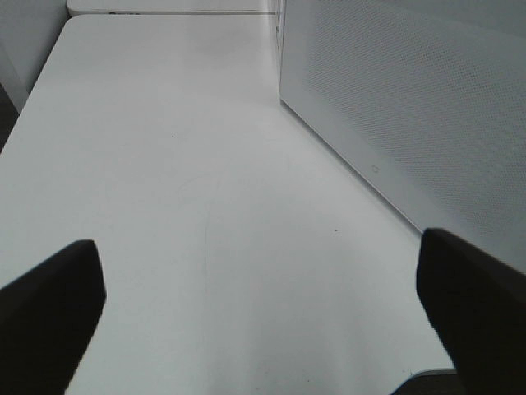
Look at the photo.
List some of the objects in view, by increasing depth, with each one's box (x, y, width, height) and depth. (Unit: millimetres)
gray metal panel: [280, 0, 246, 272], 328 mm
gray metal panel: [0, 0, 68, 92], 565 mm

